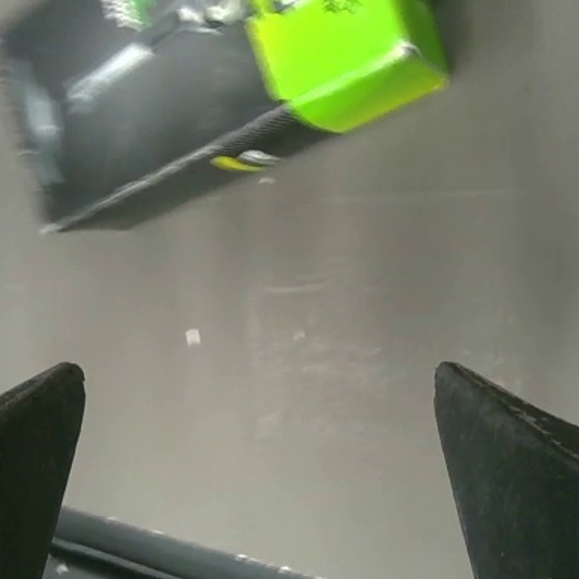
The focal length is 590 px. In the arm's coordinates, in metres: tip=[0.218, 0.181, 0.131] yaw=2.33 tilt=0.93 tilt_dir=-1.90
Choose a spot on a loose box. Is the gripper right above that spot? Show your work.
Loose box: pixel (198, 65)
Where the gripper would land: (406, 324)
Error right in the picture ≈ -0.061 m
Error up in the picture ≈ 0.100 m
Picture right, in the arm's axes = (cos(yaw), sin(yaw)) = (cos(2.33), sin(2.33)) = (-0.688, 0.725)
Picture up, in the arm's axes = (-sin(yaw), cos(yaw)) = (-0.725, -0.688)
Move = error right * picture right + error up * picture up = -0.061 * (-0.688, 0.725) + 0.100 * (-0.725, -0.688) = (-0.031, -0.113) m
New position = tip + move = (0.218, 0.181) + (-0.031, -0.113) = (0.187, 0.068) m
Distance to move = sqrt((-0.031)^2 + (-0.113)^2) = 0.117 m
Lined up (within 0.02 m)? 0.117 >= 0.02, so no
